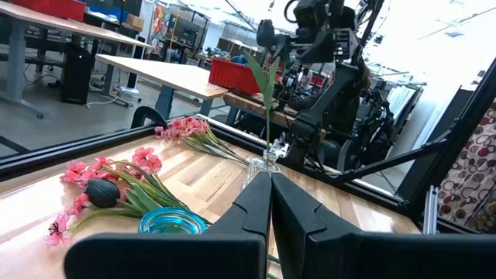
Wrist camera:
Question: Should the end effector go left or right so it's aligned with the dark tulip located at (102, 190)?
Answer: Relative to the gripper, the dark tulip located at (102, 190) is on the left.

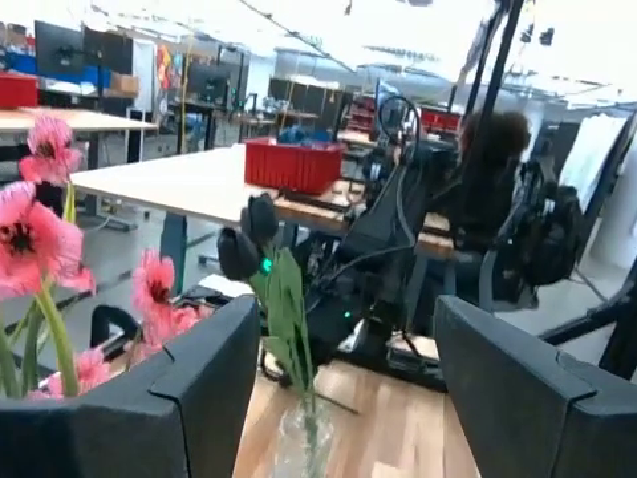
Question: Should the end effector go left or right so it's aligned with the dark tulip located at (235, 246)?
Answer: Relative to the gripper, the dark tulip located at (235, 246) is on the left.

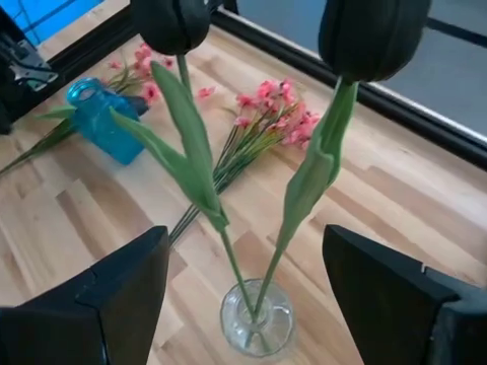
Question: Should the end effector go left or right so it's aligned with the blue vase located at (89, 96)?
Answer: Relative to the gripper, the blue vase located at (89, 96) is on the left.

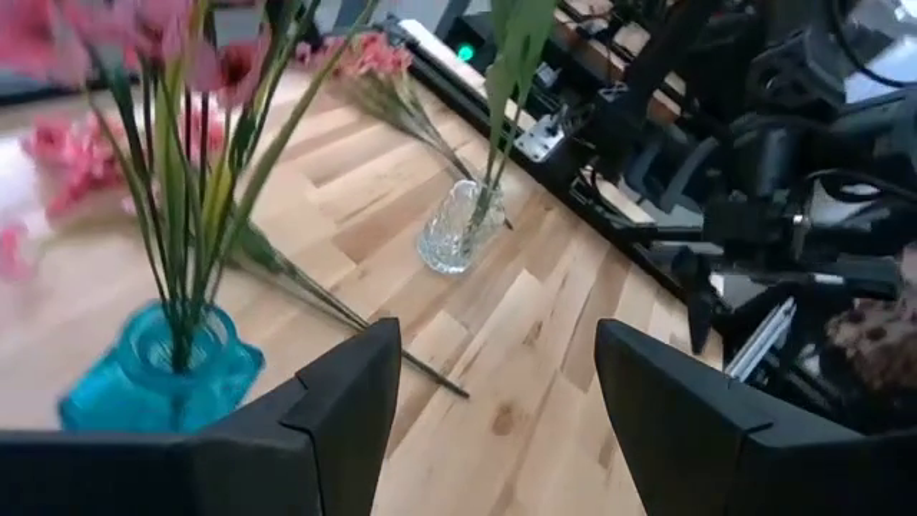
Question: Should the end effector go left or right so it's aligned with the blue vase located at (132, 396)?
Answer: Relative to the gripper, the blue vase located at (132, 396) is on the left.

